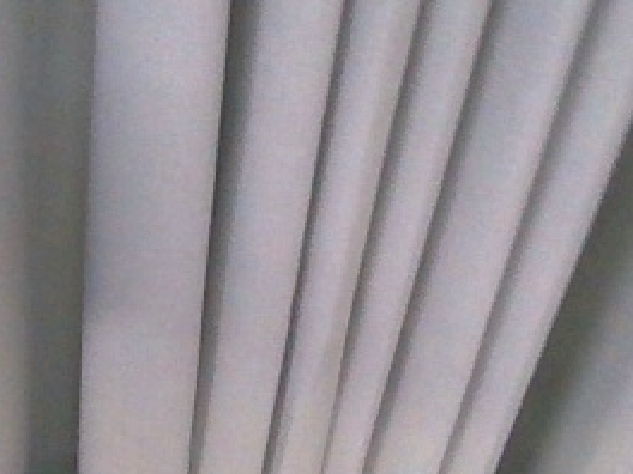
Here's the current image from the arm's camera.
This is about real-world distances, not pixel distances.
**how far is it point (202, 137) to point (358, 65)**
63 mm

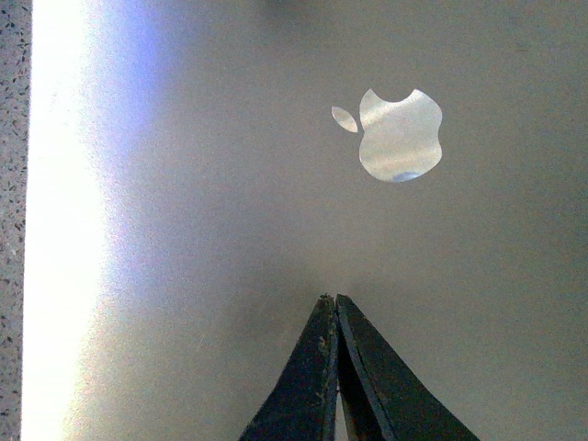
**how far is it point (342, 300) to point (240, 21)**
92 mm

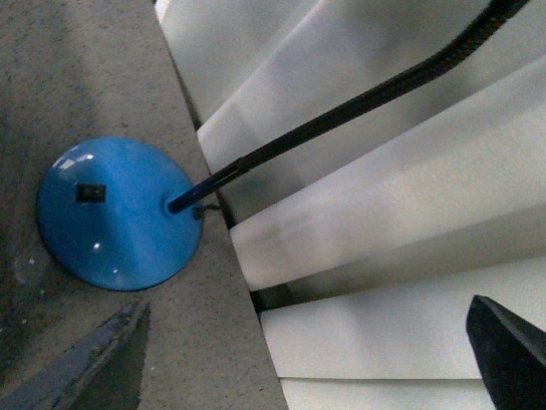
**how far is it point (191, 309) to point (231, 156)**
158 mm

